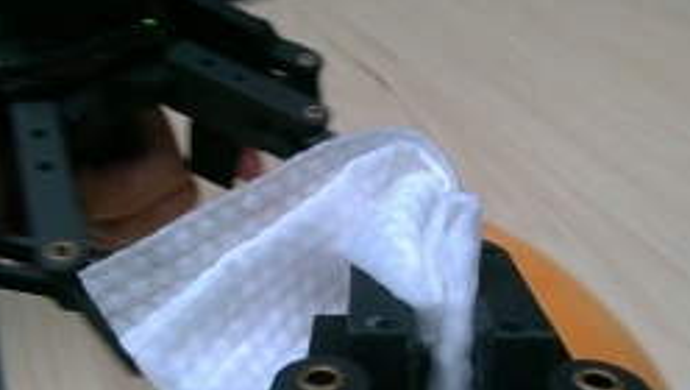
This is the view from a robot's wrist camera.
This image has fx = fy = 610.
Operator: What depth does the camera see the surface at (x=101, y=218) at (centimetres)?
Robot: 19.7
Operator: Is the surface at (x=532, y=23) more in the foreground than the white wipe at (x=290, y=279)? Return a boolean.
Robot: False
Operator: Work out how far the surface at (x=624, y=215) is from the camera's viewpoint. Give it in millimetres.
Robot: 298
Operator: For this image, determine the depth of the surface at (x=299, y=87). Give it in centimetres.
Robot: 18.2
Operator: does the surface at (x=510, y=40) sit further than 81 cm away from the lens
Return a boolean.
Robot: False
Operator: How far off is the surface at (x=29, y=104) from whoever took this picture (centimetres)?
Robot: 15.2
